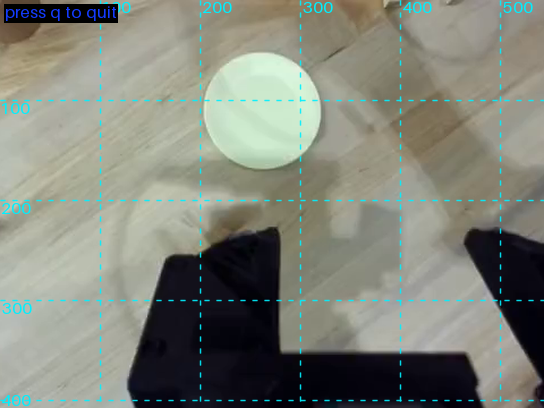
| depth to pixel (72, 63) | 15.8 inches |
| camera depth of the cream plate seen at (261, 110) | 16.1 inches |
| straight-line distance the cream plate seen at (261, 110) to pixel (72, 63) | 7.3 inches |
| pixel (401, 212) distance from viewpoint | 16.6 inches |
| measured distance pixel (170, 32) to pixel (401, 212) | 11.5 inches |
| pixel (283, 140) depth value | 16.1 inches |
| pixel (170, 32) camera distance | 16.1 inches |
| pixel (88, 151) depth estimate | 15.8 inches |
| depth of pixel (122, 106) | 15.9 inches |
